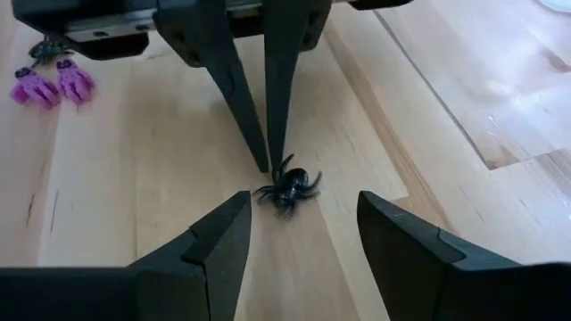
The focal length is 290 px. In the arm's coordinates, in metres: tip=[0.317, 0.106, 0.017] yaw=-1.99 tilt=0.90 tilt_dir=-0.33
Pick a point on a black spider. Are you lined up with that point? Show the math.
Black spider: at (287, 189)
Where the gripper would land if lowered straight down: (311, 231)
Error right in the picture ≈ -0.010 m
Error up in the picture ≈ 0.018 m
Picture right, in the arm's axes = (cos(yaw), sin(yaw)) = (cos(-1.99), sin(-1.99)) = (-0.407, -0.913)
Picture up, in the arm's axes = (-sin(yaw), cos(yaw)) = (0.913, -0.407)
Move = error right * picture right + error up * picture up = -0.010 * (-0.407, -0.913) + 0.018 * (0.913, -0.407) = (0.021, 0.002) m
Target = tip + move = (0.317, 0.106) + (0.021, 0.002) = (0.338, 0.108) m
Distance to move = sqrt(0.021^2 + 0.002^2) = 0.021 m
Lined up (within 0.02 m)? 0.021 >= 0.02, so no
